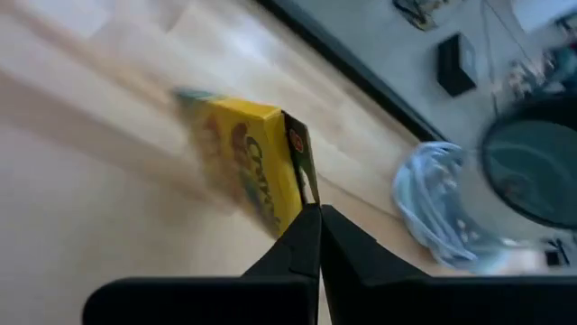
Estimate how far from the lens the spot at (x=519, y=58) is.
~402.9 centimetres.

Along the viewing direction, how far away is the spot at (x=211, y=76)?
~23.6 centimetres.

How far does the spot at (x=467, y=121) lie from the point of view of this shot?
~260.6 centimetres.

